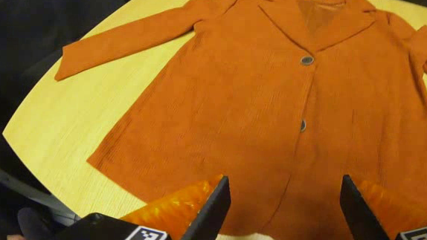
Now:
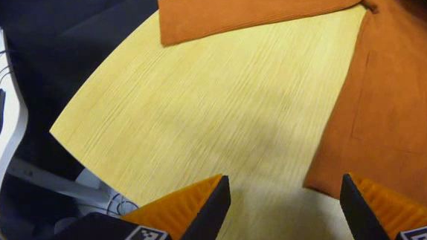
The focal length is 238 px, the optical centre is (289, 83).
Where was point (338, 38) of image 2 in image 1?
[154, 64]
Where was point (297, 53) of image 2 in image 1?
[120, 80]
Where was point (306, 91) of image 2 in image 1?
[112, 107]
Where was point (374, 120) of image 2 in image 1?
[144, 127]
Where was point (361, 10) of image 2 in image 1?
[189, 36]
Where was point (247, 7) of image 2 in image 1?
[108, 48]
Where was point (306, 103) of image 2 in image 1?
[109, 115]
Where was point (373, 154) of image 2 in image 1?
[133, 153]
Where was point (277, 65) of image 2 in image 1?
[105, 90]
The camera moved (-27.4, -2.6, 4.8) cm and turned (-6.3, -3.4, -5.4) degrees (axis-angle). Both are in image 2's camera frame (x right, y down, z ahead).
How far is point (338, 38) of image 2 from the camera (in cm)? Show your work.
Match in image 1: (154, 64)
Lens distortion: too large to triangulate
Depth ≈ 32.2 cm
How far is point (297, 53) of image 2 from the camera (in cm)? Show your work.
Match in image 1: (120, 80)
Lens distortion: too large to triangulate
Depth ≈ 29.6 cm
